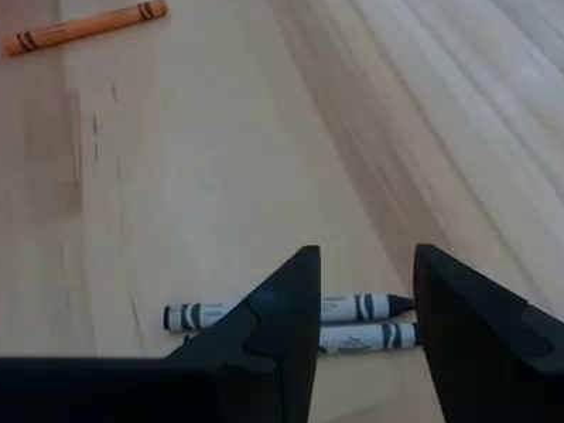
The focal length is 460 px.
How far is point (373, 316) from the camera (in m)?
0.165
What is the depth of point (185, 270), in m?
0.171
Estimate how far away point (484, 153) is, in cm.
21.7
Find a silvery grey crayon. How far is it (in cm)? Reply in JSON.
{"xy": [363, 306], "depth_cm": 16.5}
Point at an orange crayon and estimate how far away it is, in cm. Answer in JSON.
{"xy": [43, 37], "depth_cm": 23.0}
